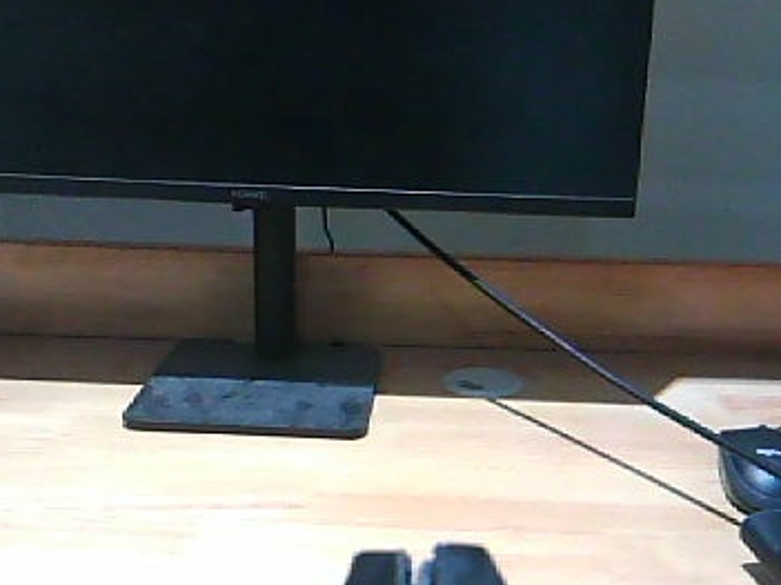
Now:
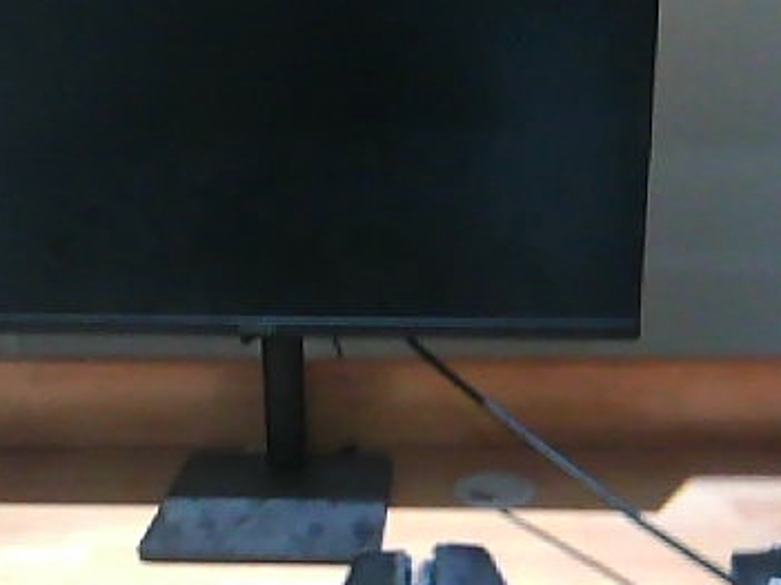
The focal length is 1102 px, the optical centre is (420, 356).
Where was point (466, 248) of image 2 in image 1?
[462, 119]
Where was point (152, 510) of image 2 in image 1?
[138, 386]
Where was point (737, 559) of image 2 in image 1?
[725, 434]
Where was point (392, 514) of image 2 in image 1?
[380, 399]
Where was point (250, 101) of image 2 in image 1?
out of view
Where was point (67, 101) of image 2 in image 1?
out of view
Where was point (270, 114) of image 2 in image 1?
out of view
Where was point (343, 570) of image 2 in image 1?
[330, 441]
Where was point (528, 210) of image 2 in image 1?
[526, 81]
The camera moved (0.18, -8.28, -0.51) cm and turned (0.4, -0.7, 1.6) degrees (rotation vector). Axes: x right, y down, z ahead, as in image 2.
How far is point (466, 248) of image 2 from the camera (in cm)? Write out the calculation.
In image 1: (462, 119)
Lens distortion: small
With the camera's turn undone = (462, 119) rotated by (-0.4, 0.7, -1.6) degrees = (469, 126)
Parallax in y = 126 - 248 = -122 px
Pixels from centre = 126 - 356 = -230 px
Depth = (focal length · move down - pixels from centre · move ahead) / parallax = (1102 · (-8.28) - (-230) · (-0.51)) / (-122) = (-9124.56 - 117.3) / (-122) = -9241.86 / (-122) = 75.8 cm
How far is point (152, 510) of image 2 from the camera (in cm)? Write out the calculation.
In image 1: (138, 386)
Lens distortion: small
With the camera's turn undone = (138, 386) rotated by (-0.4, 0.7, -1.6) degrees = (153, 401)
Parallax in y = 401 - 510 = -109 px
Pixels from centre = 401 - 356 = 45 px
Depth = (focal length · move down - pixels from centre · move ahead) / parallax = (1102 · (-8.28) - 45 · (-0.51)) / (-109) = (-9124.56 - (-22.95)) / (-109) = -9101.61 / (-109) = 83.5 cm
